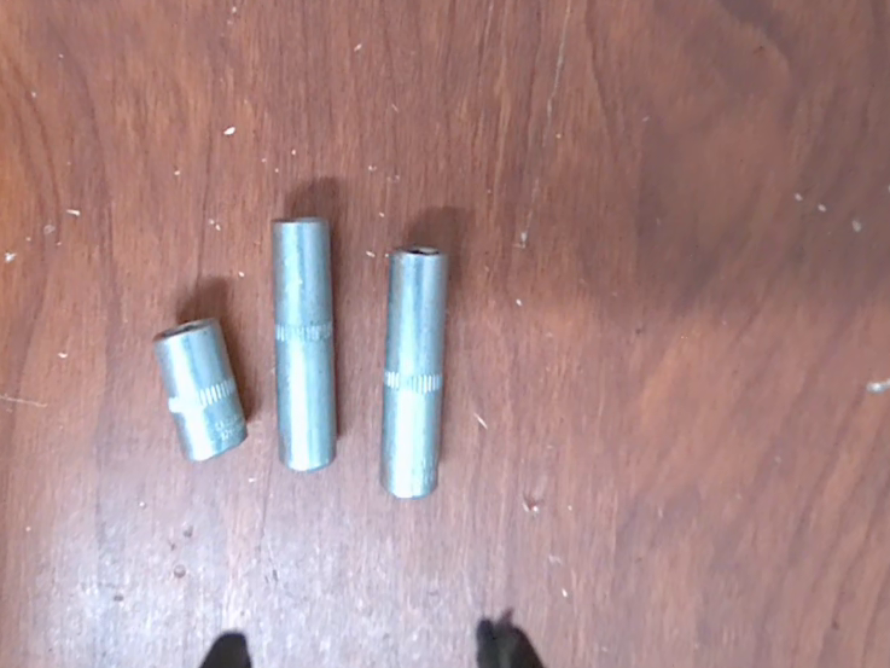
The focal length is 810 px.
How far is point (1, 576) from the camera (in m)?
0.180
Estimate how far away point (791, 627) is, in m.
0.161
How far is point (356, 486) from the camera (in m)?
0.169
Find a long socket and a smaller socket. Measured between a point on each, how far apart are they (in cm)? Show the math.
Long socket: pixel (298, 239), depth ≈ 15.7 cm
Smaller socket: pixel (193, 360), depth ≈ 15.9 cm
Difference in the image plane ≈ 3.0 cm
Depth difference = 15.9 − 15.7 = 0.2 cm
Distance = √(difference in the image plane² + depth difference²) = √(3.0² + 0.2²) = 3.0 cm
